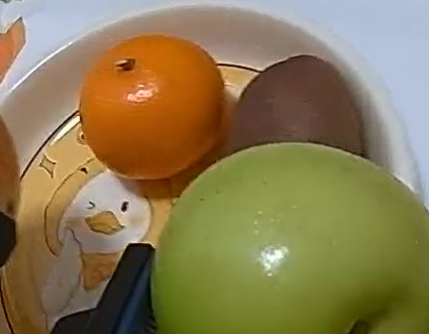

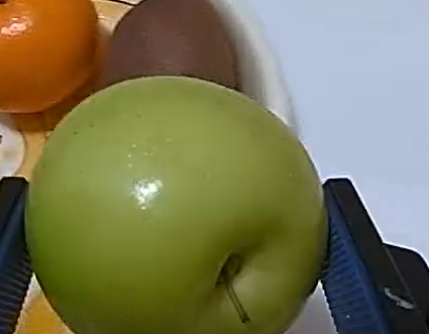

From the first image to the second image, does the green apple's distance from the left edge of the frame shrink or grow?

shrink

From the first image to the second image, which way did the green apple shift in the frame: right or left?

left

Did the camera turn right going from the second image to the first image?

no

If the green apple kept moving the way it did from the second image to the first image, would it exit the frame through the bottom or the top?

the bottom

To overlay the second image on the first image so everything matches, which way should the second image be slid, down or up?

down

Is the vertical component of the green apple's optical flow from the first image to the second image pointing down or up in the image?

up

